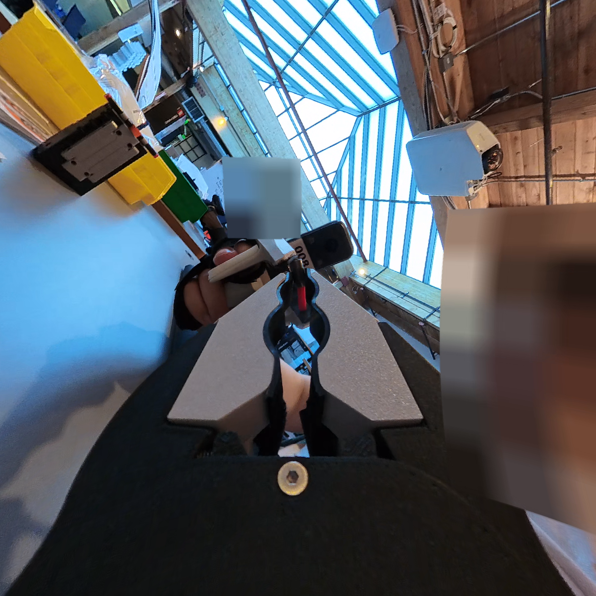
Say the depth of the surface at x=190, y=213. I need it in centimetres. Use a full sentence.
The range from the camera to the surface at x=190, y=213 is 89.6 cm.
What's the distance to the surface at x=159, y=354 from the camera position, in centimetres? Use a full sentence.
The surface at x=159, y=354 has a depth from the camera of 25.8 cm.
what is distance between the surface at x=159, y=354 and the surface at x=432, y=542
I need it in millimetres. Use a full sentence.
From the surface at x=159, y=354 to the surface at x=432, y=542 it is 267 mm.
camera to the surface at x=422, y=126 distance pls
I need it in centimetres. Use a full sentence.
The distance from the camera to the surface at x=422, y=126 is 244.7 cm.
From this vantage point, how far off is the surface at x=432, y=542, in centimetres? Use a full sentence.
The surface at x=432, y=542 lies at roughly 4.2 cm from the camera.
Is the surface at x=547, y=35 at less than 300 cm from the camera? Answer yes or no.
Yes
